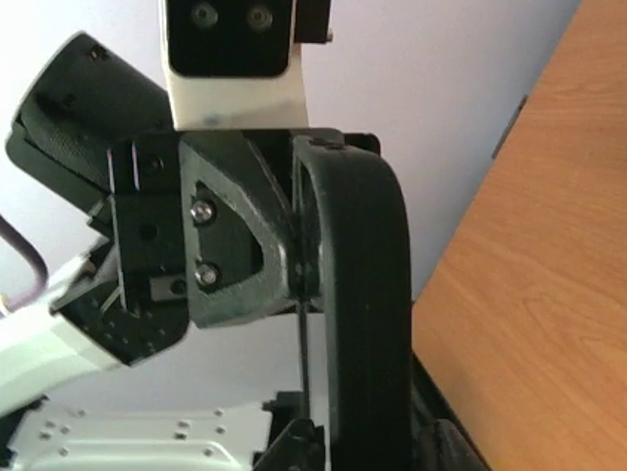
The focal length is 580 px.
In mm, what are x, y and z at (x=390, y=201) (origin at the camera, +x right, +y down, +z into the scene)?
(10, -4, 74)

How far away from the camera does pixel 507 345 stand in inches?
18.66

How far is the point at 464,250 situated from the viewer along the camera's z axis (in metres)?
0.619

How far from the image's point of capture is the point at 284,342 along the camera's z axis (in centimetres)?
75.9

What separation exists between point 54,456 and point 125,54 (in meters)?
0.411

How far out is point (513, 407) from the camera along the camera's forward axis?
43.3 centimetres

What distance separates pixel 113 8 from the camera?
24.81 inches

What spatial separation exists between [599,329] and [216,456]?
0.283m

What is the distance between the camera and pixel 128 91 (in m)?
0.270

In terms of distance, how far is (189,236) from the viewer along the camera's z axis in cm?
19.4

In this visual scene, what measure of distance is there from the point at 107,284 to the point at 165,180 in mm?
135

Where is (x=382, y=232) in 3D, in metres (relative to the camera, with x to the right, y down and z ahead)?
(0.009, 0.000, 0.073)

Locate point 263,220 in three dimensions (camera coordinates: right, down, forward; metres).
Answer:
(-0.012, -0.004, 0.149)

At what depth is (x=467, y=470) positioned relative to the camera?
0.219 ft

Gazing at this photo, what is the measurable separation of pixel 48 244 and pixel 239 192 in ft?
1.973

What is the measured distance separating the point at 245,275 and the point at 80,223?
0.553 metres

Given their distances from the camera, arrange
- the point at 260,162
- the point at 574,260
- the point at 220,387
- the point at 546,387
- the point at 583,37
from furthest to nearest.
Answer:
the point at 220,387
the point at 583,37
the point at 574,260
the point at 546,387
the point at 260,162

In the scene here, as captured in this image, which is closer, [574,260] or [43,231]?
[574,260]

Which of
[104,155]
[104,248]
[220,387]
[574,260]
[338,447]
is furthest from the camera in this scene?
[220,387]

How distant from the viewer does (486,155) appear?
72.3cm

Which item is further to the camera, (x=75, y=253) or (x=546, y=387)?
(x=75, y=253)

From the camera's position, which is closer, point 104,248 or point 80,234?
point 104,248

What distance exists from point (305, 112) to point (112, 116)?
99 millimetres
